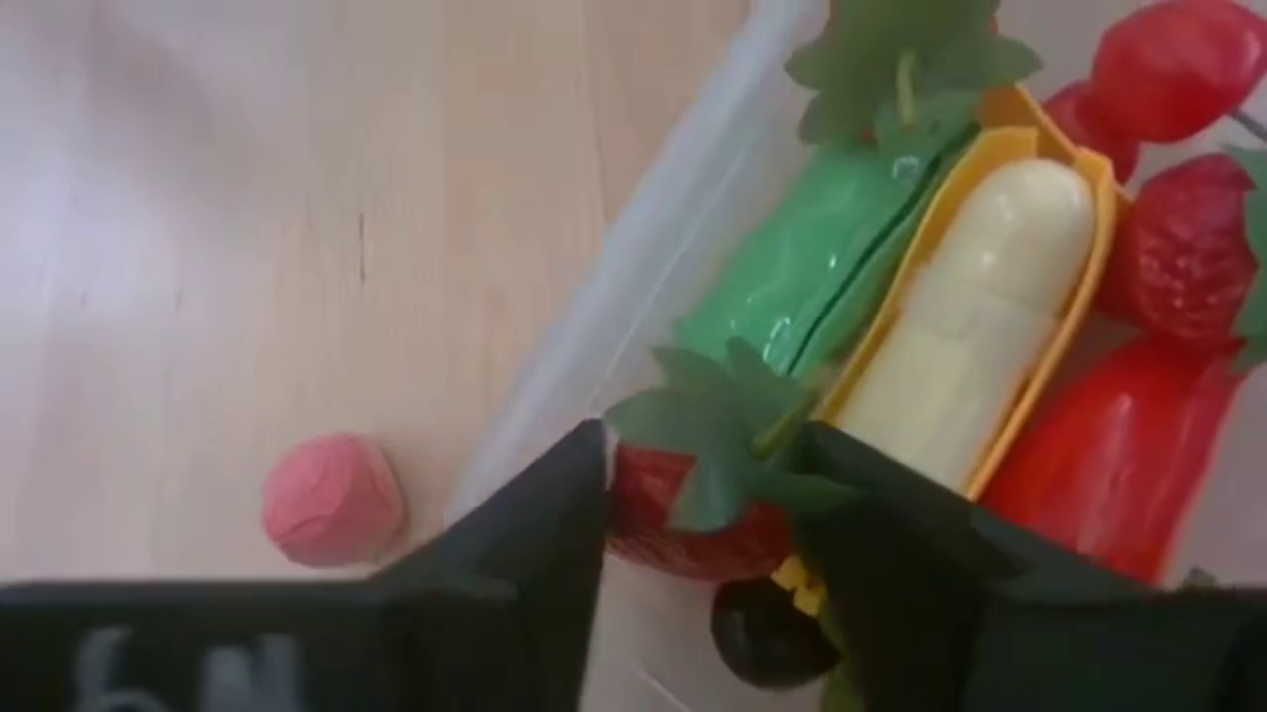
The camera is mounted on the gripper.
Query: Measure the red strawberry at x=1180, y=264 for me, longest side. Answer in m.
Result: 0.031m
Query: What's the camera depth reading for the red strawberry at x=1180, y=264? Answer in m.
Result: 0.105m
Query: Camera distance of the small strawberry at x=705, y=493? Answer in m.
Result: 0.091m
Query: please estimate depth for the produce at x=1097, y=481
Answer in m.
Result: 0.111m
